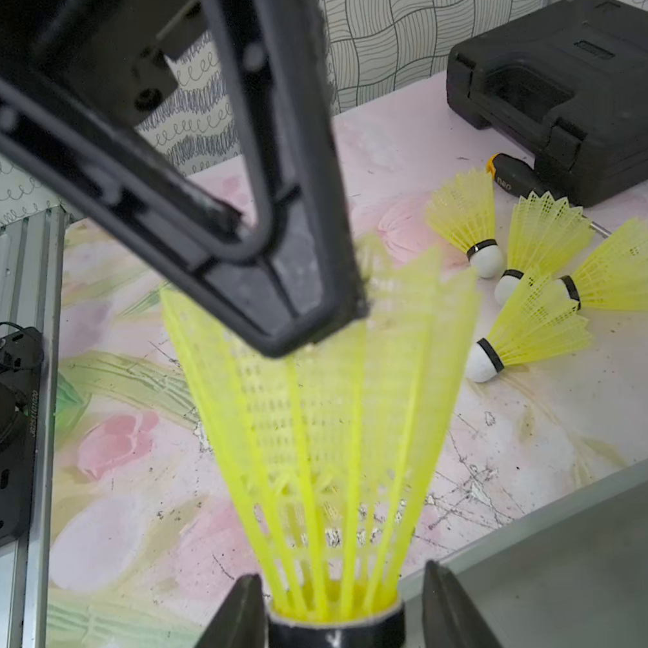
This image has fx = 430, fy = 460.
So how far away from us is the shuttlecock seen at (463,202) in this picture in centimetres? Around 35.7 centimeters.
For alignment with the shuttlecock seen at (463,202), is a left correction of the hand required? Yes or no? No.
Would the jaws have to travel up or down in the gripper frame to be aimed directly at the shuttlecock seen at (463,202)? Up.
